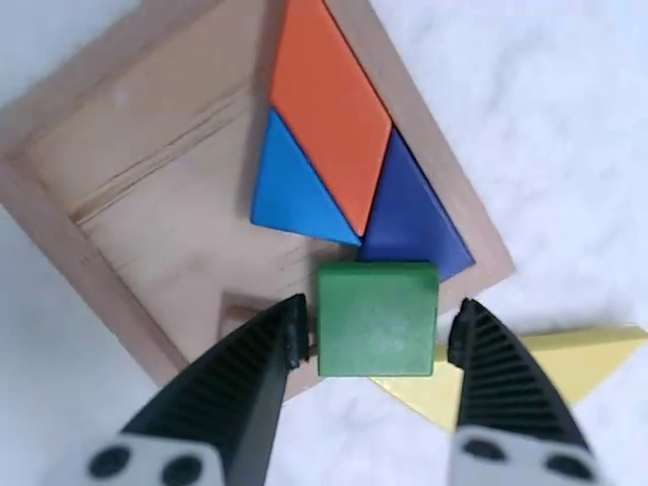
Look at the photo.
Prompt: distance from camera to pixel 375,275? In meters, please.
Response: 0.132 m

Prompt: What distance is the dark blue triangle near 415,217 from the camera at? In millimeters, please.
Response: 135 mm

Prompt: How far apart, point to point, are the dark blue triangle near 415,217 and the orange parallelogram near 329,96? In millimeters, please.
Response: 42 mm

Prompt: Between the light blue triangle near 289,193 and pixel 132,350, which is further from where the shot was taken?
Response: Pixel 132,350

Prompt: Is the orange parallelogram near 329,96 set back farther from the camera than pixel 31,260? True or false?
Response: False

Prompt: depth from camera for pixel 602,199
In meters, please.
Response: 0.141 m

